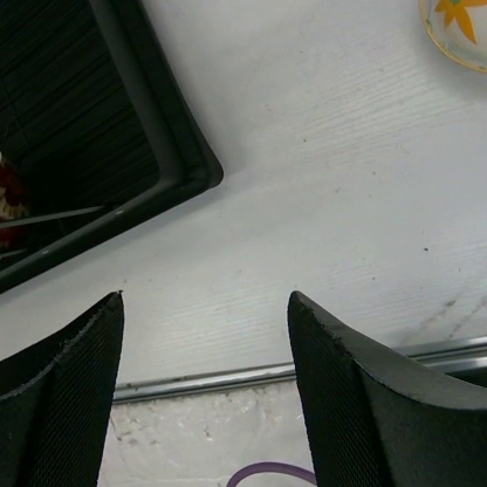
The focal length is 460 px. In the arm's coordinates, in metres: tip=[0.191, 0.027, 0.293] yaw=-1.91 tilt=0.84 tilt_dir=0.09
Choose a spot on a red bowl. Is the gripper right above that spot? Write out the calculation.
Red bowl: at (5, 201)
Going straight down, the gripper lands at: (344, 216)
Gap right in the image ≈ -0.273 m
Gap up in the image ≈ 0.011 m
Image right, in the arm's axes = (cos(yaw), sin(yaw)) = (cos(-1.91), sin(-1.91)) = (-0.333, -0.943)
Image up, in the arm's axes = (-sin(yaw), cos(yaw)) = (0.943, -0.333)
Move = gap right × image right + gap up × image up = -0.273 × (-0.333, -0.943) + 0.011 × (0.943, -0.333) = (0.101, 0.254) m
New position = tip + move = (0.191, 0.027) + (0.101, 0.254) = (0.292, 0.281) m
Length of the move = √(0.101² + 0.254²) = 0.273 m
Lined up (within 0.02 m)? 0.273 ≥ 0.02, so no
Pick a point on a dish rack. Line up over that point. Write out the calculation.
Dish rack: at (26, 56)
Going straight down, the gripper lands at: (344, 216)
Gap right in the image ≈ -0.332 m
Gap up in the image ≈ 0.161 m
Image right, in the arm's axes = (cos(yaw), sin(yaw)) = (cos(-1.91), sin(-1.91)) = (-0.333, -0.943)
Image up, in the arm's axes = (-sin(yaw), cos(yaw)) = (0.943, -0.333)
Move = gap right × image right + gap up × image up = -0.332 × (-0.333, -0.943) + 0.161 × (0.943, -0.333) = (0.262, 0.259) m
New position = tip + move = (0.191, 0.027) + (0.262, 0.259) = (0.453, 0.286) m
Length of the move = √(0.262² + 0.259²) = 0.368 m
Lined up before the move (within 0.02 m)? 0.368 ≥ 0.02, so no
